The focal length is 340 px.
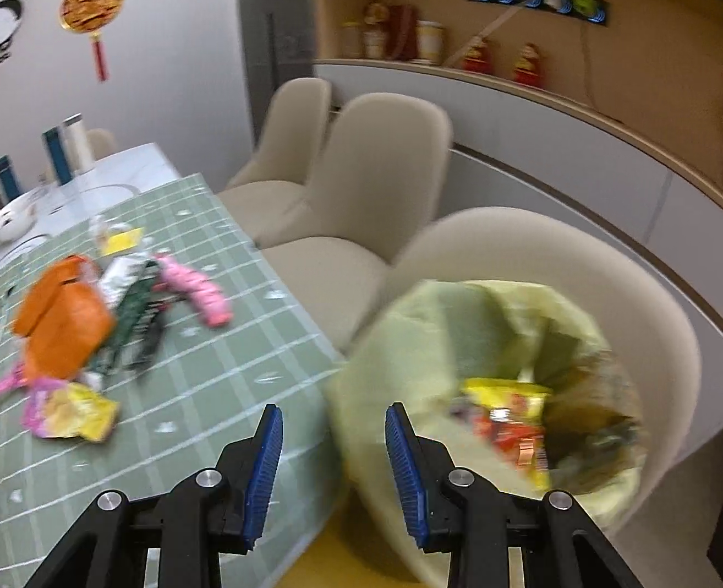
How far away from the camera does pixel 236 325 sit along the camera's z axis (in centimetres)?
32.3

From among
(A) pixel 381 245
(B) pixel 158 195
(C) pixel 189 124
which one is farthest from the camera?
(C) pixel 189 124

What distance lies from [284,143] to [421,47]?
655 mm

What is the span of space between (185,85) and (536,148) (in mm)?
1873

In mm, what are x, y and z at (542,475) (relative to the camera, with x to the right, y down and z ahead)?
(153, 142, 221)

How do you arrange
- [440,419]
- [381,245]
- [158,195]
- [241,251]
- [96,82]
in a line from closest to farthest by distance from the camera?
1. [440,419]
2. [241,251]
3. [158,195]
4. [381,245]
5. [96,82]

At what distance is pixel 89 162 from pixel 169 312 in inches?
40.02

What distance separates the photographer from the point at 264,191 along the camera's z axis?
4.299ft

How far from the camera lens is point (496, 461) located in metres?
0.149

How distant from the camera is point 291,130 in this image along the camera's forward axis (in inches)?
47.12

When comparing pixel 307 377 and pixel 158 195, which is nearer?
pixel 307 377

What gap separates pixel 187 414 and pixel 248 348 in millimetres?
85

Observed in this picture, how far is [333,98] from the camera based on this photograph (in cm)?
115.1

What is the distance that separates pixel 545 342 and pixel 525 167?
0.578 m

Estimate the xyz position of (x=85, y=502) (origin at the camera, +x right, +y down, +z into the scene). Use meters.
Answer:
(-0.224, 0.165, 0.168)

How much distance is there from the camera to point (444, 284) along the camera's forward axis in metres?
0.266

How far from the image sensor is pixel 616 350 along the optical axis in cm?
24.7

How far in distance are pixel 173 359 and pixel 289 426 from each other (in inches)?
5.51

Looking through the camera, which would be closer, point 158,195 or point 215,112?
point 158,195

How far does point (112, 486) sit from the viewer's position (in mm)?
185

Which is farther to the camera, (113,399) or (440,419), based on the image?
(113,399)

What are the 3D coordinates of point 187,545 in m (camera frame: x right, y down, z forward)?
(-0.034, 0.049, 0.047)

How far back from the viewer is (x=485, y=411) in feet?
0.815
